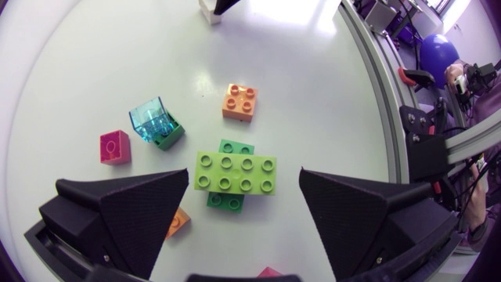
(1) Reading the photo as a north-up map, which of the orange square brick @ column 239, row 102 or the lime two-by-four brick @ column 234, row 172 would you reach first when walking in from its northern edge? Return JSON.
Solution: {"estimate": "the orange square brick"}
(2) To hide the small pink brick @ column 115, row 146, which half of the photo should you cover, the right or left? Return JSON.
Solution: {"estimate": "left"}
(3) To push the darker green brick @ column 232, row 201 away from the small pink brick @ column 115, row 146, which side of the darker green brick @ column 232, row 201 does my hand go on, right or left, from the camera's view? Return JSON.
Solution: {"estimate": "left"}
